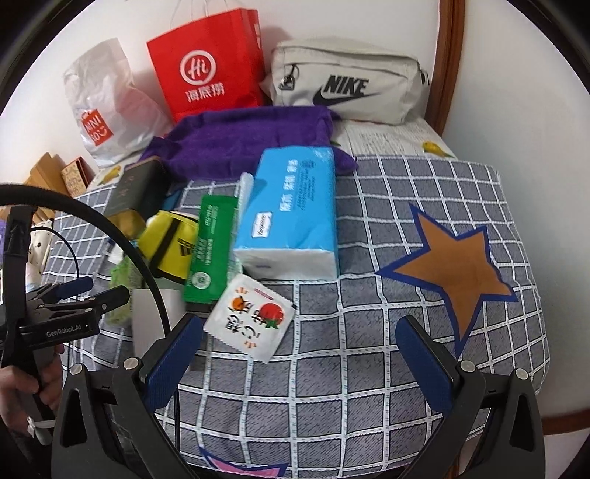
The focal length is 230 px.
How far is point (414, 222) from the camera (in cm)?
26.4
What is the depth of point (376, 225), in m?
0.263
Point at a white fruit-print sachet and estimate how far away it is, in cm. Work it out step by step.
Position in the image: (250, 316)
Edges: (219, 299), (283, 337)
Apparent size = √((283 − 219)² + (337 − 299)²) = 74 px
Actual size ≈ 6.6 cm
Distance = focal length × actual size ÷ apparent size = 230 × 6.6 ÷ 74 = 20.5 cm
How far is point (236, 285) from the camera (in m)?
0.195
